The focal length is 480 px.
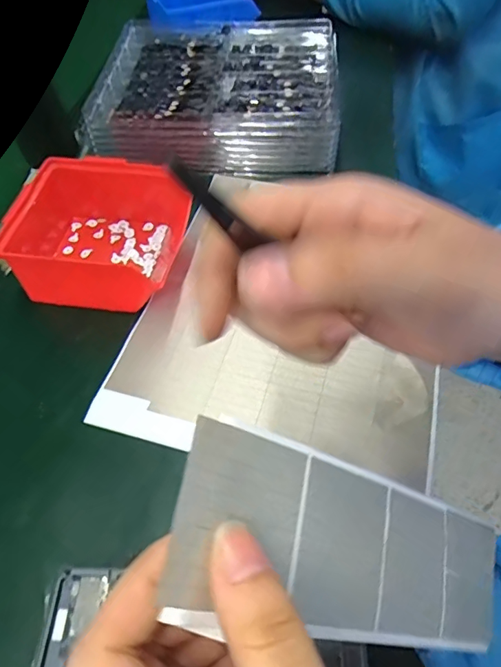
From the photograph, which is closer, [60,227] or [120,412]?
[120,412]

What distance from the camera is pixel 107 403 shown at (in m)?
0.356

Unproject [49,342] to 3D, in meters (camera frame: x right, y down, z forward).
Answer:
(-0.169, 0.007, 0.400)

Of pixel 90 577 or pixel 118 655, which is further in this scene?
pixel 90 577

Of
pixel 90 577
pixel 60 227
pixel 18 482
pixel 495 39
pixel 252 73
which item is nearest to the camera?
pixel 90 577

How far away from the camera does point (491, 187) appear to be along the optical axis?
2.932ft

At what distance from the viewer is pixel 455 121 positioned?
768mm

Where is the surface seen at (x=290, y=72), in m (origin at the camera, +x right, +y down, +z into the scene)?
(0.042, -0.280, 0.511)

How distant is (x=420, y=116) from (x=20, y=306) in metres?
0.678

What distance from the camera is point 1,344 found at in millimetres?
401

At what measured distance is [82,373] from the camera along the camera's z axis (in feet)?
1.227

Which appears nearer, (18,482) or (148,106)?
(18,482)

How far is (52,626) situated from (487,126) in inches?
34.41

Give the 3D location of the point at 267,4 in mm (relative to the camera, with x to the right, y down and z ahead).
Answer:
(27, -536, 776)

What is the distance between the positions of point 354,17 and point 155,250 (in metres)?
0.497

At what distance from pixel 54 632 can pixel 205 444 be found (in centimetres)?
19.4

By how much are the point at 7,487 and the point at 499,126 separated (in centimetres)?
85.7

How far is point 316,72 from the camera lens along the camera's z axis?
507 millimetres

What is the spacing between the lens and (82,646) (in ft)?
0.377

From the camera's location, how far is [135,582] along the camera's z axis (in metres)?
0.126

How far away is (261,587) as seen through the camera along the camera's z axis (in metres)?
0.124

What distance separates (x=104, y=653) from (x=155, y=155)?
18.34 inches

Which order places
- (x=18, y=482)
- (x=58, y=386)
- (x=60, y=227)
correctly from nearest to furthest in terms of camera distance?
(x=18, y=482), (x=58, y=386), (x=60, y=227)
